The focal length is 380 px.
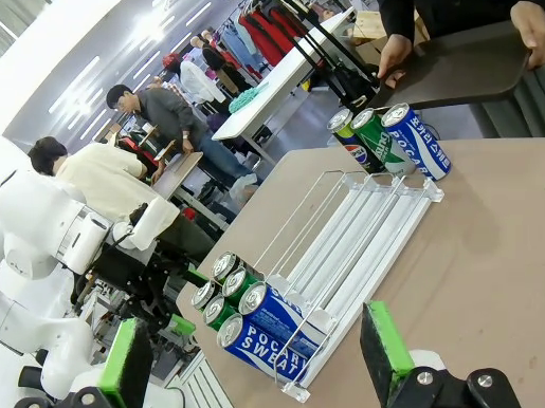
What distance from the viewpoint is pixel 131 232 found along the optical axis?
0.45m

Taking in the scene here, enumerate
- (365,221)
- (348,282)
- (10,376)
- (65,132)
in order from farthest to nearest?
(65,132) > (10,376) > (365,221) > (348,282)

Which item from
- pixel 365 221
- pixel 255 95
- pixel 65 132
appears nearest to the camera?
pixel 365 221

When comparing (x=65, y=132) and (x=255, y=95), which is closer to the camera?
(x=255, y=95)

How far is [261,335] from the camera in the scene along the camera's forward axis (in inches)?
18.95

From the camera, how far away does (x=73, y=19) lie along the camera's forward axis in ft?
12.17

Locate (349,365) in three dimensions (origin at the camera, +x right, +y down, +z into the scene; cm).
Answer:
(10.4, 21.5, 47.7)

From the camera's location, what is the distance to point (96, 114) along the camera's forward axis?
419.6cm

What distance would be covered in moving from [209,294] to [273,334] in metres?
0.15

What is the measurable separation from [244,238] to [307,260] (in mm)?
344

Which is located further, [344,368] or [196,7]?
[196,7]

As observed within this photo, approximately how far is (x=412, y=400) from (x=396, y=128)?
50.7cm

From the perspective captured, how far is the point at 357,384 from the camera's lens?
17.55 inches

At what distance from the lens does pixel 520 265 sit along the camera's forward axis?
37.5cm

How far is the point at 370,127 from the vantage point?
2.028ft

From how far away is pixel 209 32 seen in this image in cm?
427.9

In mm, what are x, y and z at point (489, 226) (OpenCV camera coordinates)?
(284, 28, 447)

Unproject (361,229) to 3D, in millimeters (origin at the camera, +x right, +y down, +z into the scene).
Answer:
(153, 44, 647)

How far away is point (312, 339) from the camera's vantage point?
510 millimetres

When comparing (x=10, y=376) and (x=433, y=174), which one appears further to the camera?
(x=10, y=376)

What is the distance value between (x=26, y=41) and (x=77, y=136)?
4.405 feet

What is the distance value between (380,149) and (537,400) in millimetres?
468

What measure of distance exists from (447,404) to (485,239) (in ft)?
1.34
